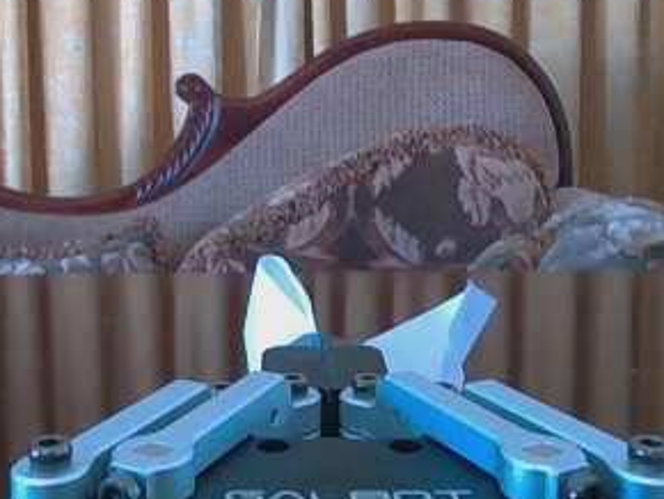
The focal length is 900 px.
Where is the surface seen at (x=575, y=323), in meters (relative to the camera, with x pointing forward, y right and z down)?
(0.634, 0.166, 0.049)

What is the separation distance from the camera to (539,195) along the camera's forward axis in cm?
171.0

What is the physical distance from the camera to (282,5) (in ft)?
7.755

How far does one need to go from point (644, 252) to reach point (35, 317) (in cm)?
94.5

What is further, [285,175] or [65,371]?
[285,175]

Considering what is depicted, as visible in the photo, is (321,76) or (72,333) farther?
(321,76)

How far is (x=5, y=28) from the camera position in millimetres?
2354

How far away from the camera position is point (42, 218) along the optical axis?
1872 millimetres

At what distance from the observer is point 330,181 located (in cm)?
169.2

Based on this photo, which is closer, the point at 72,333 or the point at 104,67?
the point at 72,333

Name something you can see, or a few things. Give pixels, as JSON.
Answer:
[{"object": "white paper", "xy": [280, 298]}]

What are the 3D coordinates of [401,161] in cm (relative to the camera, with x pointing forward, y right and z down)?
(168.0, 12.9, -16.7)

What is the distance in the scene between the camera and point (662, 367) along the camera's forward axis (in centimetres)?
54.7

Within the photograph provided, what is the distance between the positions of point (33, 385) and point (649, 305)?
43.6cm

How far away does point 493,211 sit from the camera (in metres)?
1.665

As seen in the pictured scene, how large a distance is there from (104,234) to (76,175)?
2.184 ft

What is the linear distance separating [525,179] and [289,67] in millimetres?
917

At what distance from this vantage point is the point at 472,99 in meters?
1.867
